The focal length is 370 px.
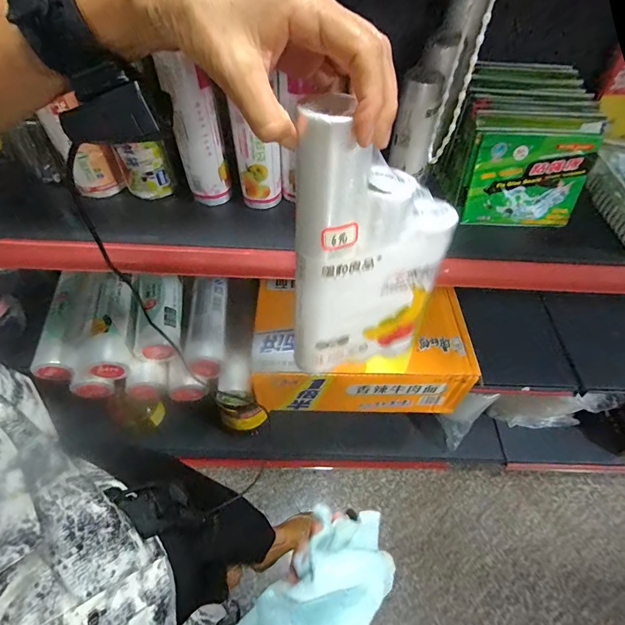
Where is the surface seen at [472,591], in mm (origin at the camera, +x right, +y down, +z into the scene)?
(440, 766, 1012)

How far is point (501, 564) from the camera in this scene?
3.445ft

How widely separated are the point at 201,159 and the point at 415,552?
3.861 feet

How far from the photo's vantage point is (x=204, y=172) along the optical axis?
0.508 metres

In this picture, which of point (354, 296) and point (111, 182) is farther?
point (111, 182)

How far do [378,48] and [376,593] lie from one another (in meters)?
0.399

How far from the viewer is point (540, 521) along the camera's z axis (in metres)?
1.107

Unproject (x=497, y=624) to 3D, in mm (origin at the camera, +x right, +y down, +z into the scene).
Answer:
(487, 821, 970)

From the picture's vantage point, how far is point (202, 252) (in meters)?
0.500

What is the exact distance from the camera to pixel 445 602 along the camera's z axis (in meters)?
0.998

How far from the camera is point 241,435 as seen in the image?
115.1cm

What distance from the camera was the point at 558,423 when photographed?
1.110 meters

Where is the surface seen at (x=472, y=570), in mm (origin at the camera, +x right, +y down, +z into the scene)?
(451, 728, 1040)

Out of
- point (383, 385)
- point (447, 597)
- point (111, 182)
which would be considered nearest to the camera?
point (111, 182)

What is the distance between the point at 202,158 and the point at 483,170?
379mm

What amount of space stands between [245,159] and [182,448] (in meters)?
0.936

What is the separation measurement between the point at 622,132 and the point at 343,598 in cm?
73.9

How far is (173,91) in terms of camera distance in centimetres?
41.6

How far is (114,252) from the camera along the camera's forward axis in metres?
0.497

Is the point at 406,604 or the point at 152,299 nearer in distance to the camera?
the point at 152,299

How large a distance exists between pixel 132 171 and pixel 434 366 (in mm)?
572

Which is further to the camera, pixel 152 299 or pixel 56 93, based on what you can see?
pixel 152 299

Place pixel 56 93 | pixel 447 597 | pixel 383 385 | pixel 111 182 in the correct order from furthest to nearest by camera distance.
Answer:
pixel 447 597
pixel 383 385
pixel 111 182
pixel 56 93
